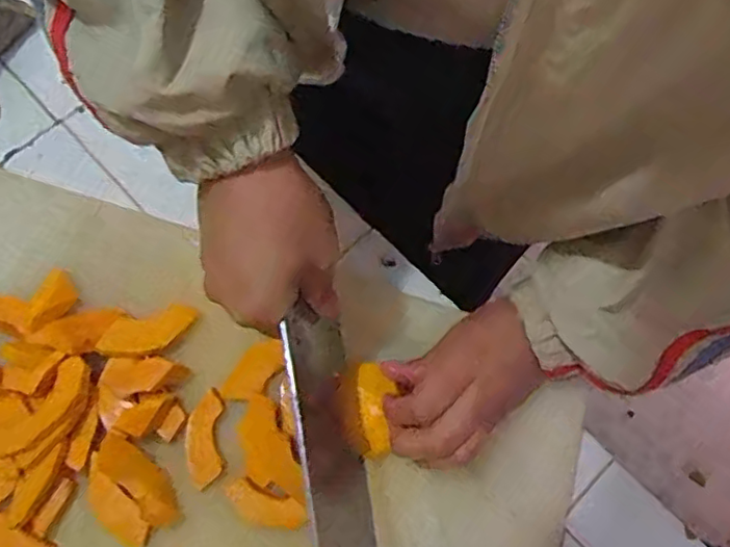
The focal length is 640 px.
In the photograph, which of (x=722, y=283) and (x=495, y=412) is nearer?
(x=722, y=283)

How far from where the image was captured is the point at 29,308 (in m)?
0.439

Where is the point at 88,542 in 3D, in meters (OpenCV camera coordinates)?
(-0.179, 0.174, 0.414)

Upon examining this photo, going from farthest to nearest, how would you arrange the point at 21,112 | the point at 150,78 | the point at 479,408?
the point at 21,112 > the point at 479,408 > the point at 150,78

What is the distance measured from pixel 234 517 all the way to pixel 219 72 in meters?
0.285

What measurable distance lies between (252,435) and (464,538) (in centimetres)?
15.2

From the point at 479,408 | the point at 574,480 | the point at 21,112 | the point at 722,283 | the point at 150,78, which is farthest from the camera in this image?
the point at 21,112

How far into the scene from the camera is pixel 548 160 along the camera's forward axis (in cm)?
29.6

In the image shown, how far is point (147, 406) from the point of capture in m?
0.412

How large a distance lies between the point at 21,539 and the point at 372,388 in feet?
0.760

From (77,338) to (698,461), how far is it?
3.696 feet

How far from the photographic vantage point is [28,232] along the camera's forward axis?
0.470 m

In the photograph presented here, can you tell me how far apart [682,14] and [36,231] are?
438 millimetres

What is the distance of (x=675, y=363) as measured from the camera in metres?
0.387

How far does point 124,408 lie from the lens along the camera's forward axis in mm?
414

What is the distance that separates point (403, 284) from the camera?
480 millimetres

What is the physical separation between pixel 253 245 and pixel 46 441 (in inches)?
7.87

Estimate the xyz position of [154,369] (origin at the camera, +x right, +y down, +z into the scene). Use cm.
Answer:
(-13.8, 6.3, 41.9)

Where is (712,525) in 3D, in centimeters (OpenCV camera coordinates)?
(60.3, 43.7, 110.9)

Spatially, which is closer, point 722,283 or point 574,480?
point 722,283

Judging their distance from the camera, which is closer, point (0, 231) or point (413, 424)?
point (413, 424)

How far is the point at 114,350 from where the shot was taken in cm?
42.0

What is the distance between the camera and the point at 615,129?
255 millimetres
